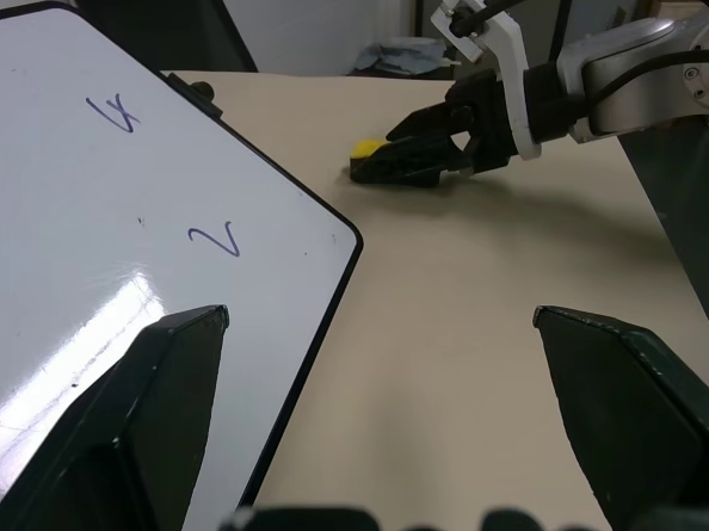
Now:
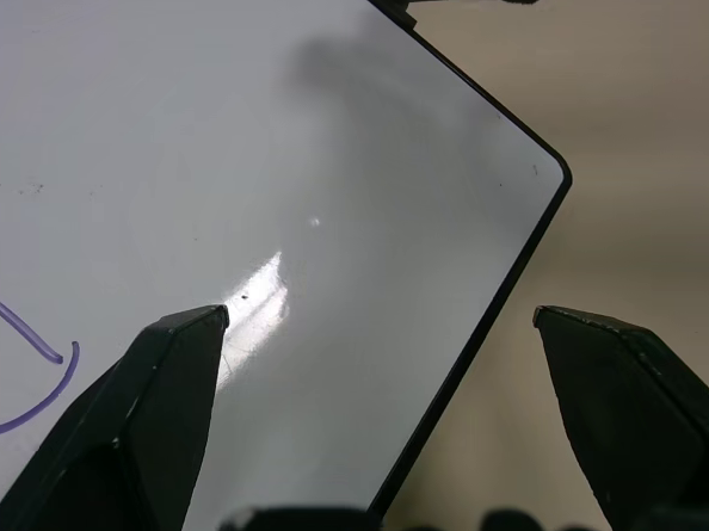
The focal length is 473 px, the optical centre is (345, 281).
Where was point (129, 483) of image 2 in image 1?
on the gripper
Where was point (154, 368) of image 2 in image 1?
on the gripper
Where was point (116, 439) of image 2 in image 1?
on the gripper
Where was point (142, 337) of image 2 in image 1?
on the gripper
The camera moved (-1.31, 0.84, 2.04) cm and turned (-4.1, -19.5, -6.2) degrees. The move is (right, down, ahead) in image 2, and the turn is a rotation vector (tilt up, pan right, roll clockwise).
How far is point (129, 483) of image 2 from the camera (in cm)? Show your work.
In image 1: it moves with the camera, so can't triangulate
Estimated depth ≈ 6.1 cm
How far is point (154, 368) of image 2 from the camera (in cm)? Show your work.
In image 1: it moves with the camera, so can't triangulate
Estimated depth ≈ 6.7 cm
